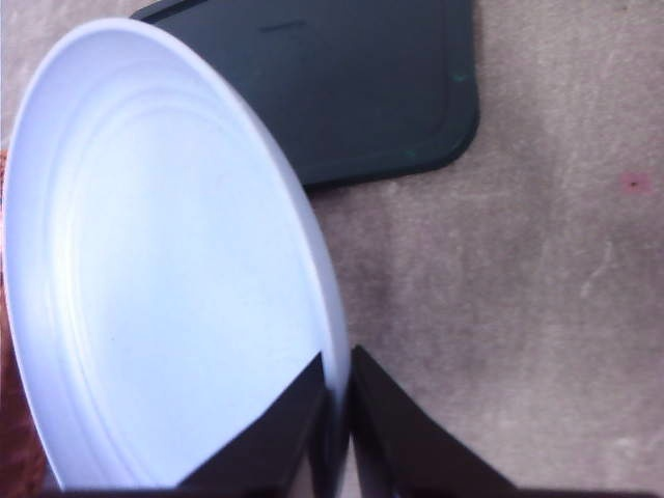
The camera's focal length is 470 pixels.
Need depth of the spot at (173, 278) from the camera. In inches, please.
It's 7.1 inches away.
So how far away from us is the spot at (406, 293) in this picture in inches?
It's 8.5 inches away.
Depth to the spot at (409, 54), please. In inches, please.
The camera is 9.2 inches from the spot at (409, 54).
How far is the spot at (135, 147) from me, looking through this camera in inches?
About 7.0 inches.
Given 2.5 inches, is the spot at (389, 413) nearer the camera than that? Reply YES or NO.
NO.
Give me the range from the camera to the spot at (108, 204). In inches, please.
Roughly 7.8 inches from the viewpoint.
